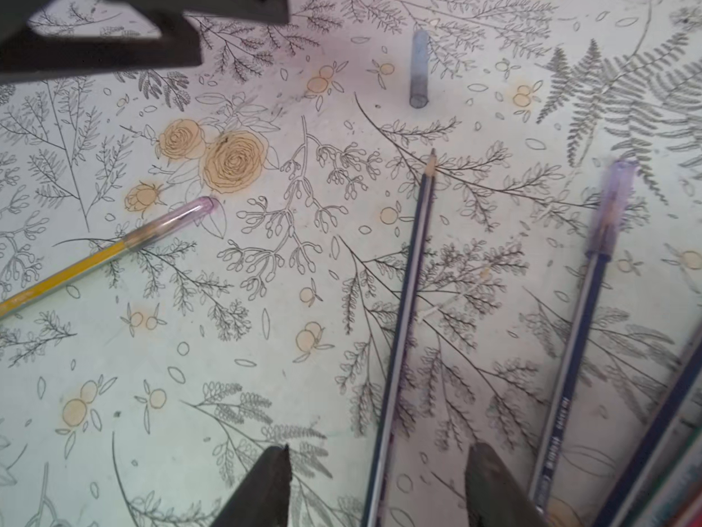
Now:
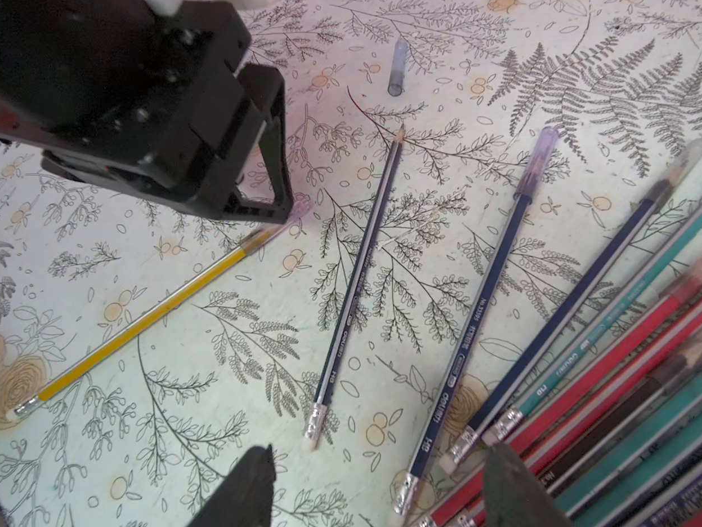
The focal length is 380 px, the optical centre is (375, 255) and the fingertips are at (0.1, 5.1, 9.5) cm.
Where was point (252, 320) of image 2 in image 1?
[263, 423]
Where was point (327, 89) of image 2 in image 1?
[329, 96]
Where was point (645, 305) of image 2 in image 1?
out of view
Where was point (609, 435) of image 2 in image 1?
out of view
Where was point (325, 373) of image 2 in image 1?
[371, 499]
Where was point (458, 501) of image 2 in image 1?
out of view
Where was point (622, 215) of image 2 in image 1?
out of view
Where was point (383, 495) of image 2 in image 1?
out of view
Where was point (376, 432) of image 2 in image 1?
out of view
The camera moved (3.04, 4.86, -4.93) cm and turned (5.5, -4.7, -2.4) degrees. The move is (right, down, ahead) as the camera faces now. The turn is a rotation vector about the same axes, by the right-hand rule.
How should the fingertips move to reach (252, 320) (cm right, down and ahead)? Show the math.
Same point in image 1: (263, 423)
Lens distortion: small
With the camera's turn undone = (263, 423) rotated by (-5.5, 4.7, 2.4) degrees = (284, 460)
Disparity in y = 460 - 320 = 140 px
Pixels from centre = 460 - 255 = 205 px
Depth = (focal length * move down - pixels from centre * move ahead) / disparity = (380 * 4.86 - 205 * (-4.93)) / 140 = (1846.8 - (-1010.65)) / 140 = 2857.45 / 140 = 20.4 cm
Right of the camera: about -6.6 cm
Down from the camera: about 3.3 cm
From the fingertips = (right, down, depth) - fingertips = (-6.6, 3.3, 20.4) - (0.1, 5.1, 9.5) = (-6.7, -1.8, 10.9) cm
If I closed now, would that point be between the fingertips? no
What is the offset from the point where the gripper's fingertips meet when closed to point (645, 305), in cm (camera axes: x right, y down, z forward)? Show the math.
Same point in image 1: out of view, so can't triangulate
Estimated depth: about 17.5 cm
Right of the camera = (x - centre x) * depth / focal length = (645 - 375) * 17.5 / 380 = 12.4 cm
Down from the camera = (y - centre y) * depth / focal length = (305 - 255) * 17.5 / 380 = 2.3 cm
From the fingertips = (right, down, depth) - fingertips = (12.4, 2.3, 17.5) - (0.1, 5.1, 9.5) = (12.3, -2.8, 8.0) cm
If I closed now, would that point be between the fingertips? no
